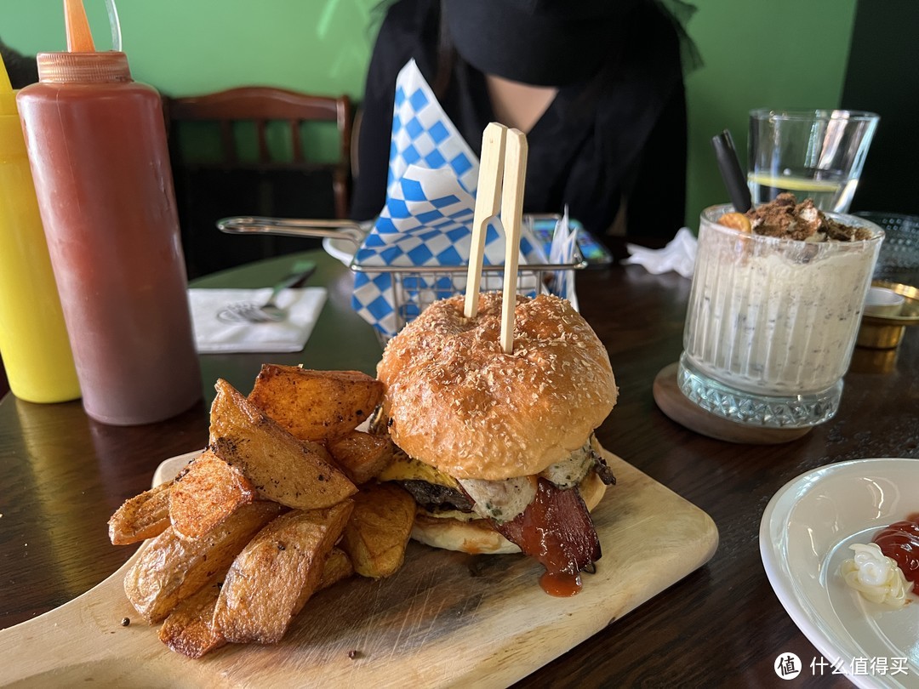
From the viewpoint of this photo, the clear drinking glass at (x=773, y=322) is 37 centimeters away.
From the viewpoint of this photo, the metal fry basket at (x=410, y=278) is 46 centimeters away.
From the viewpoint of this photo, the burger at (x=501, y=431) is 29 centimeters away.
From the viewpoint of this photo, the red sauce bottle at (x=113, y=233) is 36 centimeters away.
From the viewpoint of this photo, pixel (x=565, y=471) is 31 centimeters away.
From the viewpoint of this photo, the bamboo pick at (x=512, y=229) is 30 centimeters away.
